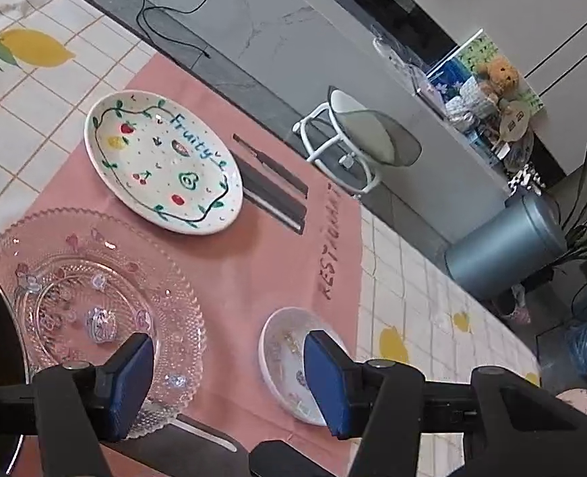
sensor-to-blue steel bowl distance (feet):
no blue steel bowl in this image
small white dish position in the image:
287,360
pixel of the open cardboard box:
not in view
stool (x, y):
357,139
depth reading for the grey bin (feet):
5.1
